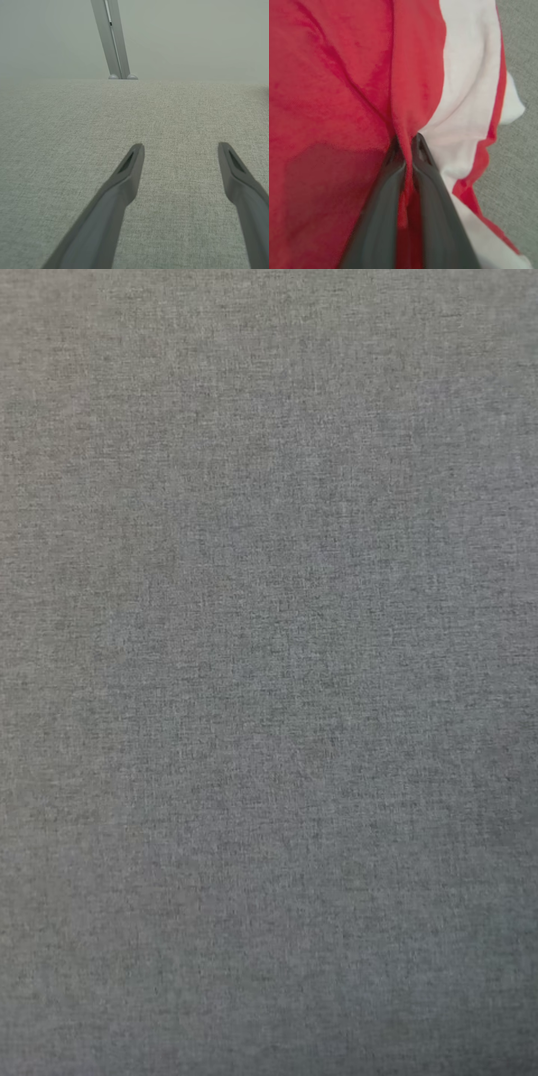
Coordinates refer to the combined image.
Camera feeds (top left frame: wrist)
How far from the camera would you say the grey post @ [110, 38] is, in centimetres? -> About 61.3 centimetres
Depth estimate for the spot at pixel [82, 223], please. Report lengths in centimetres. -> About 6.5 centimetres
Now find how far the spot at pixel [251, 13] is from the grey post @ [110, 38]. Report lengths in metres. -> About 0.429 metres
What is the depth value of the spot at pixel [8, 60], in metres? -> About 0.747 metres
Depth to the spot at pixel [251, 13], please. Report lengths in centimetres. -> About 45.8 centimetres
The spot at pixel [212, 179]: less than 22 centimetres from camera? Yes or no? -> Yes
